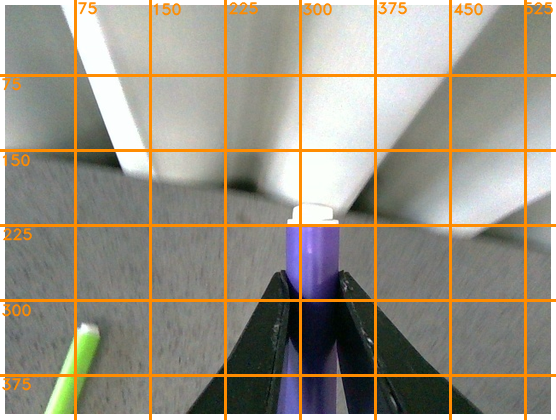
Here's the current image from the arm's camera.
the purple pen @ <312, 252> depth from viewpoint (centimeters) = 8.8
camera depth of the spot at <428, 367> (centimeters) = 6.6
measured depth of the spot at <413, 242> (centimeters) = 36.9
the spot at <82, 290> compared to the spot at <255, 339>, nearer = spot at <255, 339>
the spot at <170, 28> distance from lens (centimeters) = 17.2
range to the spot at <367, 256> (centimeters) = 34.8
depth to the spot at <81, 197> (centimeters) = 31.6
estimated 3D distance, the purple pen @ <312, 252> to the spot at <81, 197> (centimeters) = 29.9
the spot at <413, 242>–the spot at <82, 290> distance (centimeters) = 32.1
